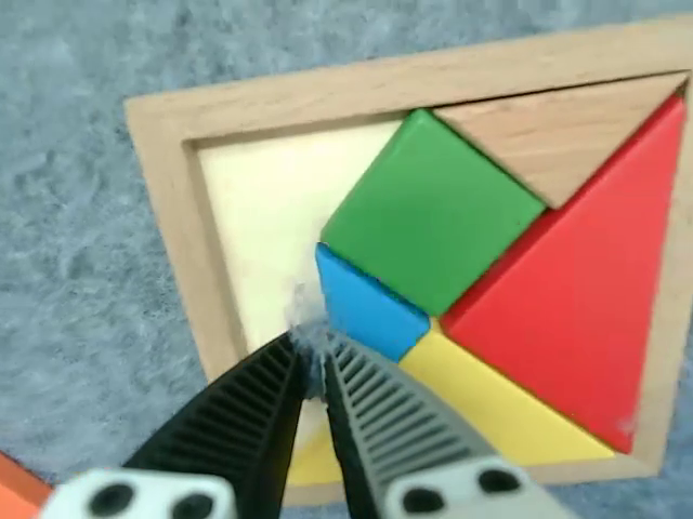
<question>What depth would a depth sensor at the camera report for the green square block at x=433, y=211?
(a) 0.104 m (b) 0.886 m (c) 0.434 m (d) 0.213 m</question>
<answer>a</answer>
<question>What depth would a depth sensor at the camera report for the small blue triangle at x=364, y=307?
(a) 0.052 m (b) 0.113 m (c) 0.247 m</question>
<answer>b</answer>
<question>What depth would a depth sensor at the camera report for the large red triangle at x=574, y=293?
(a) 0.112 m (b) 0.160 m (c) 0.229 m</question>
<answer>a</answer>
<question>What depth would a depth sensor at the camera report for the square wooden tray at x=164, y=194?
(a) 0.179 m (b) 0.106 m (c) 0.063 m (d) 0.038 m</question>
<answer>b</answer>
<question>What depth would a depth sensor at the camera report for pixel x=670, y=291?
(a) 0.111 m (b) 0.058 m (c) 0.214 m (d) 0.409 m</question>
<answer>a</answer>
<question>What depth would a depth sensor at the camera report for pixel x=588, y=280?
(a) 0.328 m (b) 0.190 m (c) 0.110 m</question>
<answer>c</answer>
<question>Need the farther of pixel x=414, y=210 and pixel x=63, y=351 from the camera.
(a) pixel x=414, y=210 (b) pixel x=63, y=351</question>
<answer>b</answer>
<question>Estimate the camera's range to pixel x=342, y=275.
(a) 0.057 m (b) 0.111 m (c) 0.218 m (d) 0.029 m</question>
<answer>b</answer>
